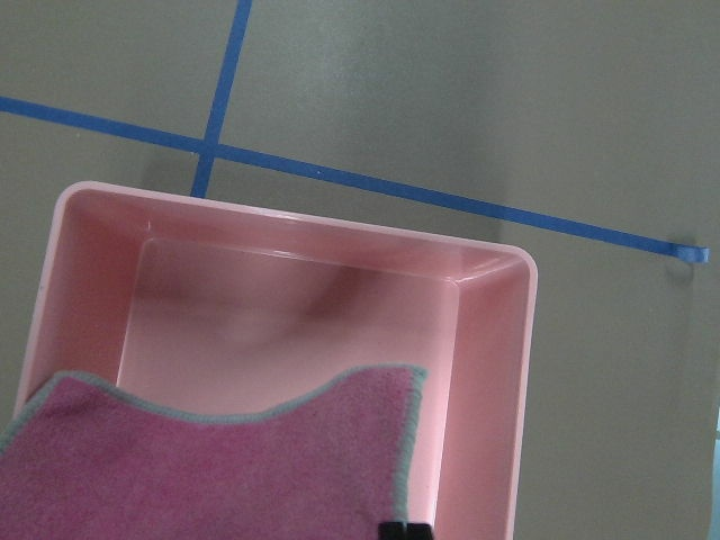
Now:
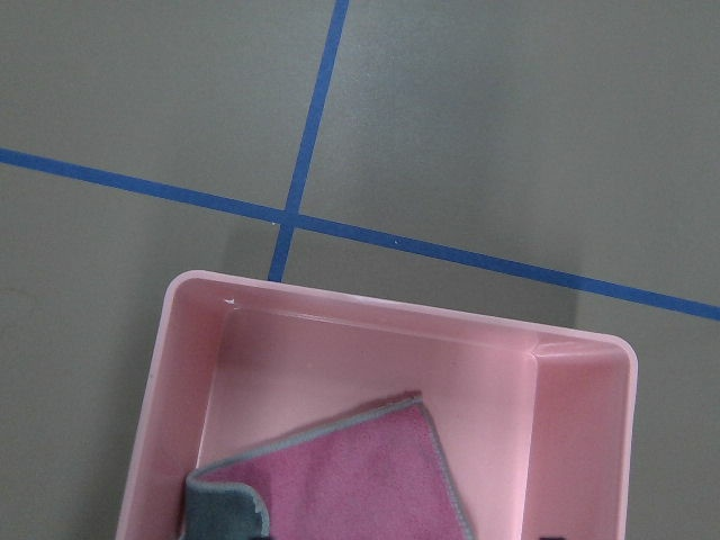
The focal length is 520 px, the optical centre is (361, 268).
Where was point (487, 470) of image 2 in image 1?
hidden
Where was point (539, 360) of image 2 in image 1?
[460, 287]
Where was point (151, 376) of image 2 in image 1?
[43, 288]
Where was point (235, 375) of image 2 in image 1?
[153, 304]
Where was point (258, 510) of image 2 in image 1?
hidden
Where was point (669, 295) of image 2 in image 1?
[591, 225]
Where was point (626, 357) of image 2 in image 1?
[526, 266]
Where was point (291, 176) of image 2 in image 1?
[211, 104]
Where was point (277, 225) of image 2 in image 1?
[196, 155]
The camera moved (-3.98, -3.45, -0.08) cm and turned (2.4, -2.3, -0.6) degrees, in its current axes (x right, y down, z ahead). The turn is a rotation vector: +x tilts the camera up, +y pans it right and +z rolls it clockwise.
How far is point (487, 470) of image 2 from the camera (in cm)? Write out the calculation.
Same point in image 1: hidden, so can't triangulate
Estimated depth: about 35.4 cm
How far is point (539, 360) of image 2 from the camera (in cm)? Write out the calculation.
Same point in image 1: (460, 287)
Lens distortion: small
Corrected for the turn = (460, 287) rotated by (-2.4, 2.3, 0.6) degrees = (482, 310)
Parallax in x = 482 - 539 = -57 px
Pixels from centre = 482 - 361 = 121 px
Depth = (focal length * move right - pixels from centre * move ahead) / parallax = (520 * (-3.98) - 121 * (-0.08)) / (-57) = (-2069.6 - (-9.68)) / (-57) = -2059.92 / (-57) = 36.1 cm
